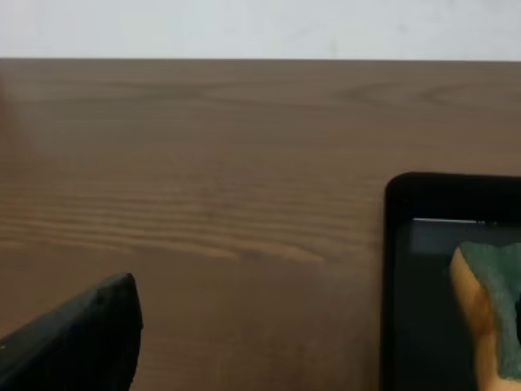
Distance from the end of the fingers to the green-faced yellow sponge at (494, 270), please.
0.201 m.

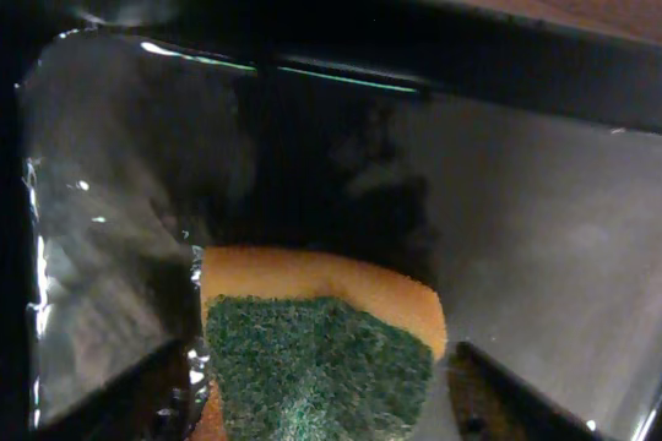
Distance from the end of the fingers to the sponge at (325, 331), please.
0.017 m.

